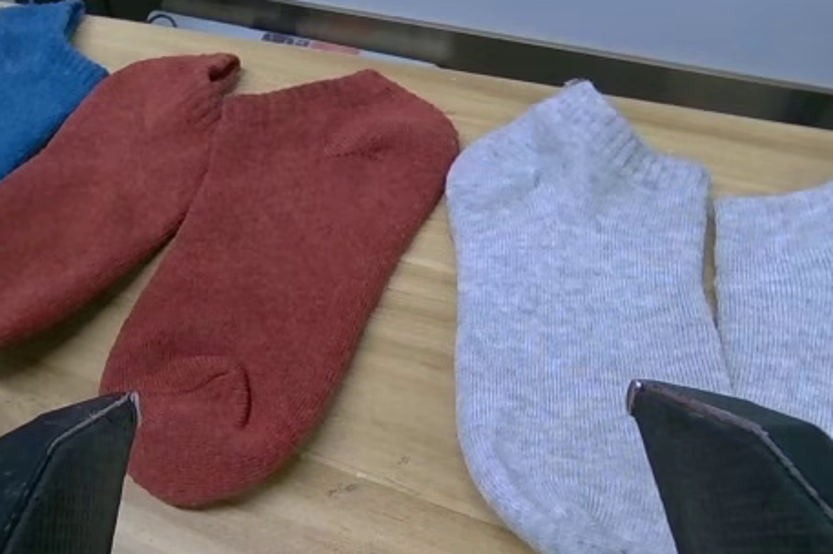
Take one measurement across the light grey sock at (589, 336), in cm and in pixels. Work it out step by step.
Actual size ≈ 8.0 cm
Endpoints: (458, 343), (714, 331)
Size in pixels = √((714 - 458)² + (343 - 331)²) = 256 px
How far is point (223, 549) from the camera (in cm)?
22.0
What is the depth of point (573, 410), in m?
0.218
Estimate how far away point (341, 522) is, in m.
0.220
